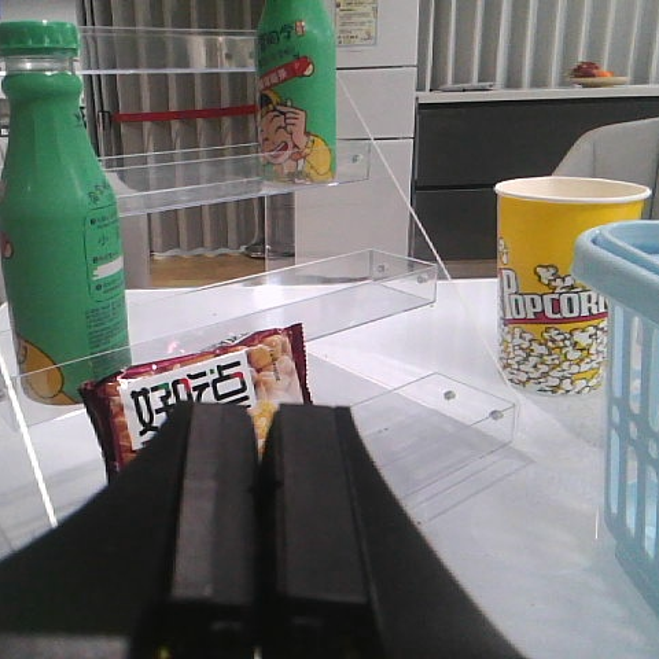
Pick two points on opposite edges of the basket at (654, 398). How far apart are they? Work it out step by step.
True size ≈ 20.3 cm
Edge pixels: (637, 220), (637, 586)
Size in the image = 586 − 220 = 366 px
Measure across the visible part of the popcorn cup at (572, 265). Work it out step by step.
True size ≈ 19.8 cm
Edge pixels: (572, 177), (572, 394)
Size in the image = 394 − 177 = 217 px
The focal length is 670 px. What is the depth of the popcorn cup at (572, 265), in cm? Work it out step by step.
Distance = focal length × true size ÷ size in the image = 670 × 19.8 ÷ 217 = 61.1 cm
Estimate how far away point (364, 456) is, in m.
0.098
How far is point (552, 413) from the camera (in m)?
0.567
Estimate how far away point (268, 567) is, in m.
0.076
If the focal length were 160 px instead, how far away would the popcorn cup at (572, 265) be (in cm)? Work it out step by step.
Distance = focal length × true size ÷ size in the image = 160 × 19.8 ÷ 217 = 14.6 cm
